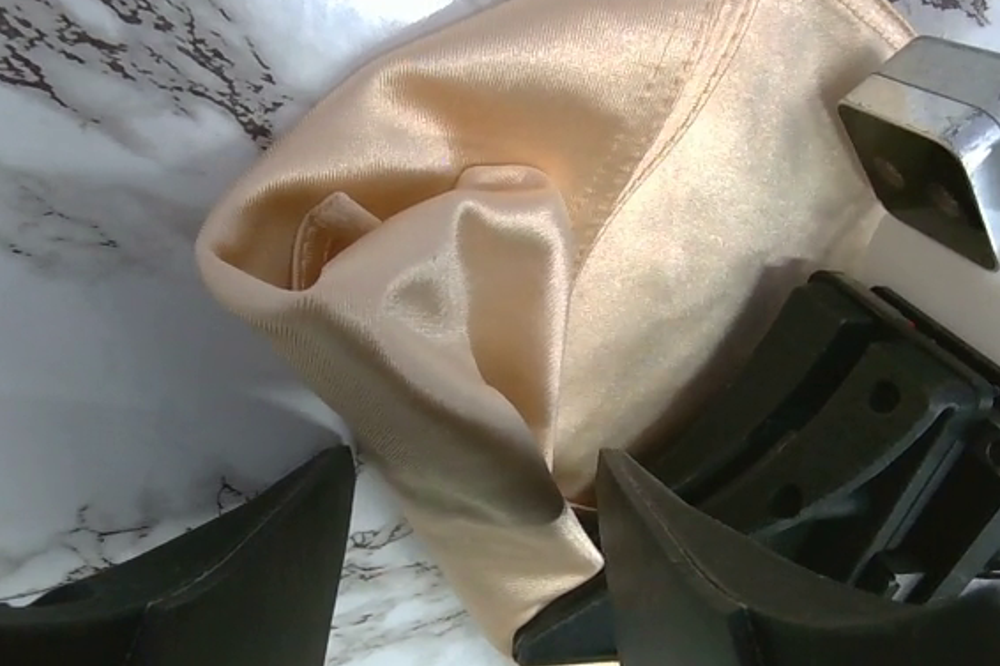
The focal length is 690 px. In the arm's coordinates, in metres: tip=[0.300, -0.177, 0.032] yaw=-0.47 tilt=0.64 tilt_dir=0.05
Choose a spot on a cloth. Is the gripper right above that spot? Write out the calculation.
Cloth: at (516, 246)
Going straight down, the gripper lands at: (473, 464)
Offset right in the image ≈ 0.012 m
Offset up in the image ≈ 0.047 m
Image right, in the arm's axes = (cos(yaw), sin(yaw)) = (cos(-0.47), sin(-0.47)) = (0.892, -0.453)
Image up, in the arm's axes = (-sin(yaw), cos(yaw)) = (0.453, 0.892)
Move = offset right × image right + offset up × image up = 0.012 × (0.892, -0.453) + 0.047 × (0.453, 0.892) = (0.032, 0.036) m
Goal = tip + move = (0.300, -0.177) + (0.032, 0.036) = (0.332, -0.141) m
Distance to move = √(0.032² + 0.036²) = 0.048 m
Lined up (within 0.02 m)? 0.048 ≥ 0.02, so no
